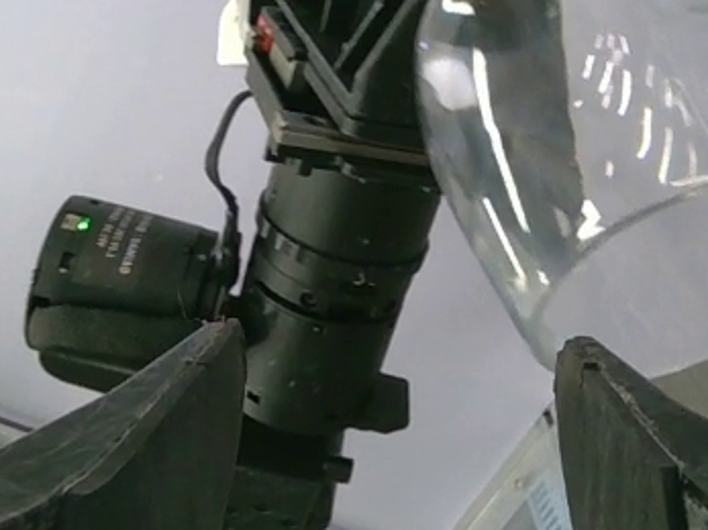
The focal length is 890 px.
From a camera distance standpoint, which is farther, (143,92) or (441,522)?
(441,522)

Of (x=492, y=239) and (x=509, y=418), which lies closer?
(x=492, y=239)

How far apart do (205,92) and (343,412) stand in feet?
1.305

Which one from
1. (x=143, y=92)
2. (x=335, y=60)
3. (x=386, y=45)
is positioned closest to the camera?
(x=386, y=45)

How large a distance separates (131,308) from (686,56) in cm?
20.4

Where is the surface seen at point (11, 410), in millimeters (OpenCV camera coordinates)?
(-297, 127, 789)

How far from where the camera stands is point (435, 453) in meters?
0.834

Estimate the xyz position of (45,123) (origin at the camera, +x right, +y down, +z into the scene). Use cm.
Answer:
(-22.4, -10.4, 65.9)

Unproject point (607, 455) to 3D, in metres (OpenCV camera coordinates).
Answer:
(0.032, 0.024, 0.109)

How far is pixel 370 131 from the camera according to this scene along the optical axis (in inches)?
9.05

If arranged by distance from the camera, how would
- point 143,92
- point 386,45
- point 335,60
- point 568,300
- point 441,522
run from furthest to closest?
1. point 441,522
2. point 143,92
3. point 335,60
4. point 386,45
5. point 568,300

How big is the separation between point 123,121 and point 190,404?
577 mm

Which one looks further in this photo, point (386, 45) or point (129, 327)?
point (129, 327)

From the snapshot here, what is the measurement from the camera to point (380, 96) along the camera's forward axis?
0.225m

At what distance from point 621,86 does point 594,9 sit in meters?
0.017

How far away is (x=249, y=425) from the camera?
32.4 cm

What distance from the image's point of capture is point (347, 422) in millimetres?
318

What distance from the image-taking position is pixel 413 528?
883 millimetres

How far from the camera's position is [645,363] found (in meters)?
0.154

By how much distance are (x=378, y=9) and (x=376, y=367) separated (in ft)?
0.430

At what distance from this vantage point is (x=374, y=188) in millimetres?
259

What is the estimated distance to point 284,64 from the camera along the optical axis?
10.95 inches
